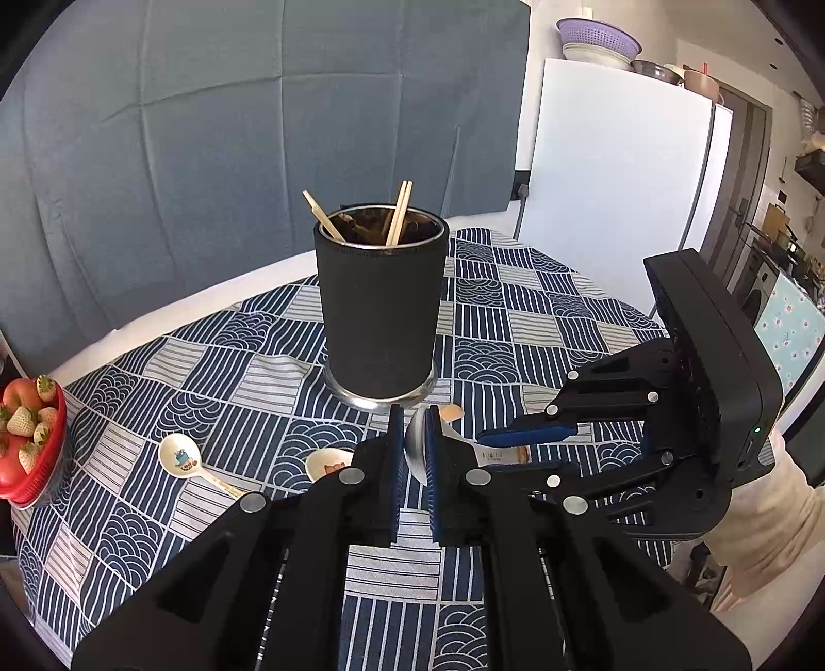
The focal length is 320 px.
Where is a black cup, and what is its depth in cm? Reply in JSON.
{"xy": [379, 294], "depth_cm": 22.1}
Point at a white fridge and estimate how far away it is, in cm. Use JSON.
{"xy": [631, 152], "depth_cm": 51.5}
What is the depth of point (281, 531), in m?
0.063
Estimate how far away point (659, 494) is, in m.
0.098
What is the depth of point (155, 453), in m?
0.218
